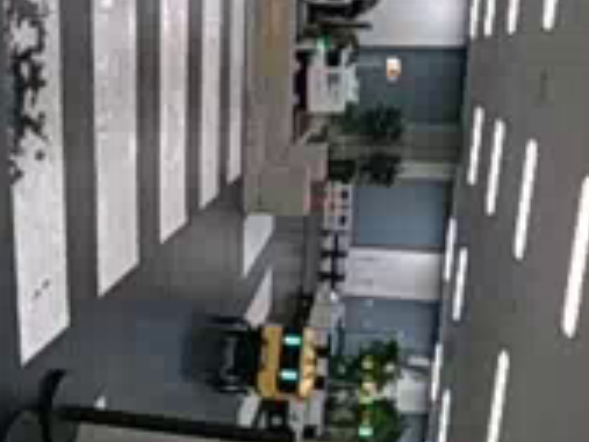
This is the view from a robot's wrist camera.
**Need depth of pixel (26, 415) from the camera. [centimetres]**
236.1 cm

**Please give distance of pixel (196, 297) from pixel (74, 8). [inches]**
104.7 in

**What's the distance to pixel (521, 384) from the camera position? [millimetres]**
7746 mm

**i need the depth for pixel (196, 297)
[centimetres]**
499.2 cm

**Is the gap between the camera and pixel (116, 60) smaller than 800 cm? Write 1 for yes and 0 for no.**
1

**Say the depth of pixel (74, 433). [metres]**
2.852 m

